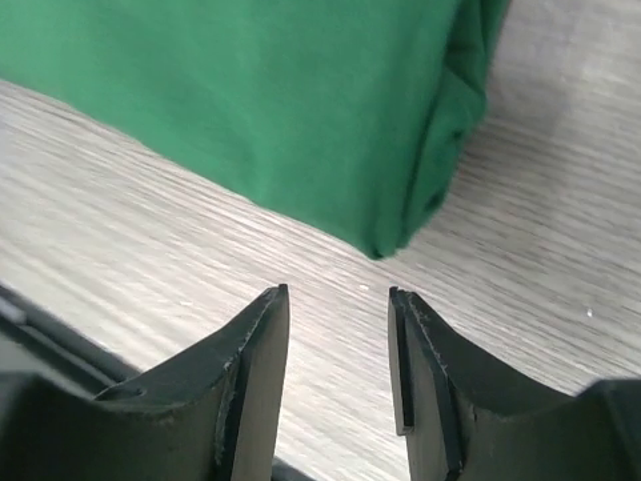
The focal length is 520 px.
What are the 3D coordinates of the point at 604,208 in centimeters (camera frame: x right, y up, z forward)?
(8.0, 0.9, 14.3)

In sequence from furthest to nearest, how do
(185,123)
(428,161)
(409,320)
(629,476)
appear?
(185,123), (428,161), (409,320), (629,476)

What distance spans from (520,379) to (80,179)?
9.00 inches

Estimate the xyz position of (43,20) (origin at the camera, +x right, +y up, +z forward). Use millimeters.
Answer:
(-90, 71, 172)

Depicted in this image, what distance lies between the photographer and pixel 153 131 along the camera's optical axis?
0.17 meters

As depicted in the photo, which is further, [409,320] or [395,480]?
[395,480]

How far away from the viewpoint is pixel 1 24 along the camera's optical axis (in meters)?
0.18

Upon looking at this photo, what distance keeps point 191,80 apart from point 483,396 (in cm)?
12.4

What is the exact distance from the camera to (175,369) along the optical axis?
89mm

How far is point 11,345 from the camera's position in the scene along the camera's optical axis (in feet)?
1.10

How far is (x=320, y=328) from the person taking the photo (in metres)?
0.21

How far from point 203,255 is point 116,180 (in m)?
0.05

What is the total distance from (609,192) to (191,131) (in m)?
0.12

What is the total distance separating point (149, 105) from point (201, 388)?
0.376 ft

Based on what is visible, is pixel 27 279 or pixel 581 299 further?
pixel 27 279

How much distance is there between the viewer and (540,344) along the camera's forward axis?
165mm

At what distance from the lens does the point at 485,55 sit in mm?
141

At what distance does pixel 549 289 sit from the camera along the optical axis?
0.16m

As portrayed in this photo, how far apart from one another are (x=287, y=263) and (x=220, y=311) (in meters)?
0.05

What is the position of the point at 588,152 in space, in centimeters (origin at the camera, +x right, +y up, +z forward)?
(7.4, 2.4, 14.0)

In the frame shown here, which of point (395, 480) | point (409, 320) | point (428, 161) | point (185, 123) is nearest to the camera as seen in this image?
point (409, 320)

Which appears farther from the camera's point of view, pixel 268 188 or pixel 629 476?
pixel 268 188

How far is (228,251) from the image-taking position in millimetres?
219
